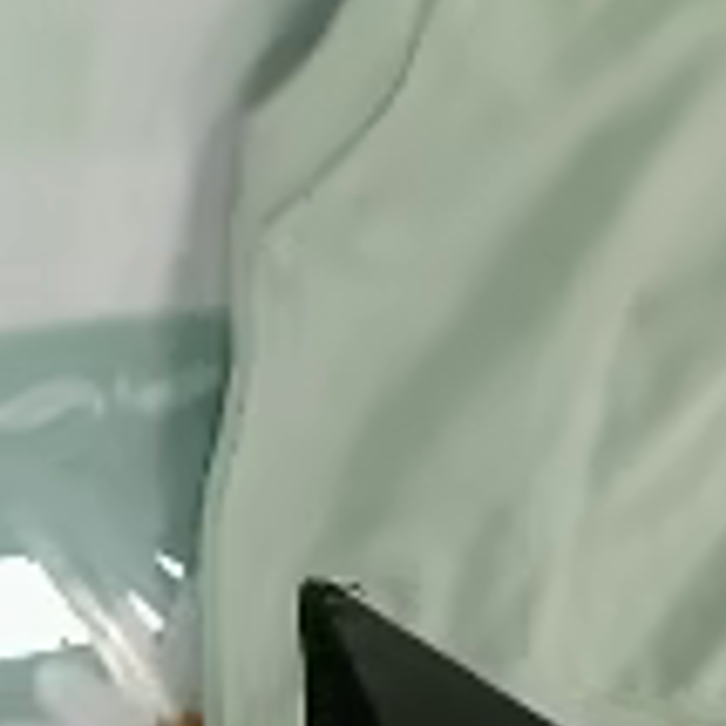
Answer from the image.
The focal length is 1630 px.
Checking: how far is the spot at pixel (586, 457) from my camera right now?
about 45.2 cm
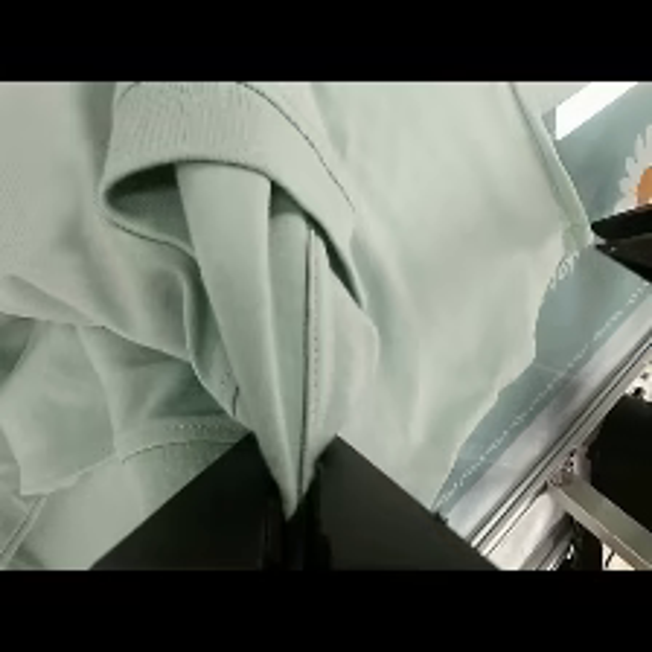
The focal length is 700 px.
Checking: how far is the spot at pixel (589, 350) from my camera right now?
about 64.9 cm
